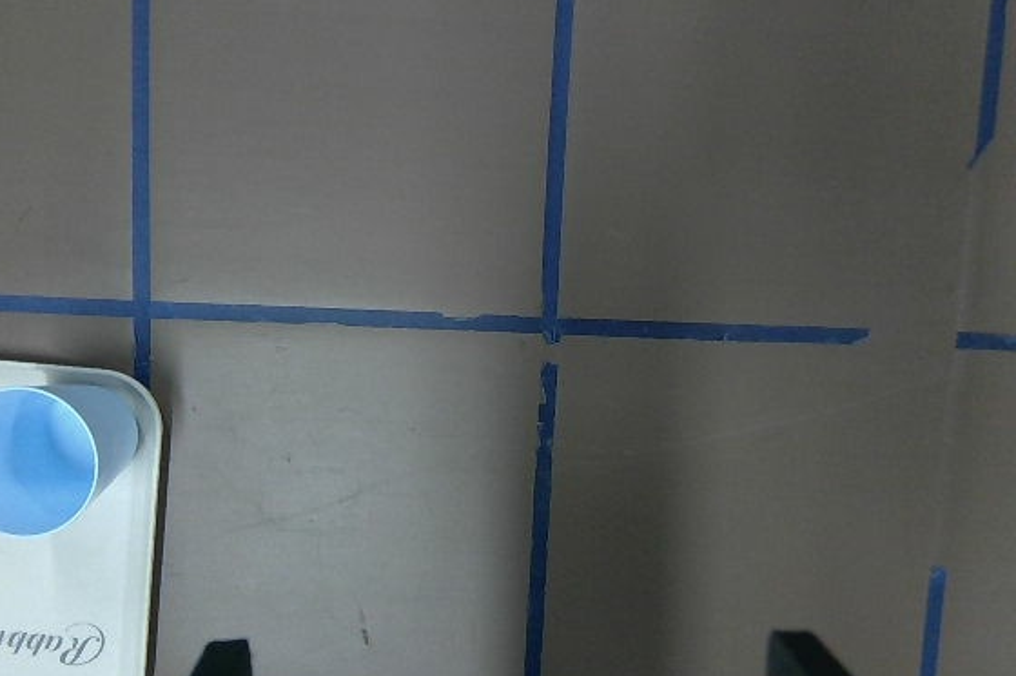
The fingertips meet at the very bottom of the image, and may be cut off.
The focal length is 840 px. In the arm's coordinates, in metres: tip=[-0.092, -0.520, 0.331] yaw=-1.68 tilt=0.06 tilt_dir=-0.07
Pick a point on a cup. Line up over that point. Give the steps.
Cup: at (33, 452)
Where the gripper would land: (467, 416)
Offset right in the picture: about -0.247 m
Offset up in the picture: about -0.012 m
Picture right, in the arm's axes = (cos(yaw), sin(yaw)) = (cos(-1.68), sin(-1.68)) = (-0.109, -0.994)
Picture up, in the arm's axes = (-sin(yaw), cos(yaw)) = (0.994, -0.109)
Move = offset right * picture right + offset up * picture up = -0.247 * (-0.109, -0.994) + (-0.012) * (0.994, -0.109) = (0.015, 0.247) m
Goal = tip + move = (-0.092, -0.520) + (0.015, 0.247) = (-0.077, -0.273) m
Distance to move = sqrt(0.015^2 + 0.247^2) = 0.247 m
Lined up to begin with (within 0.02 m)? 0.247 >= 0.02, so no
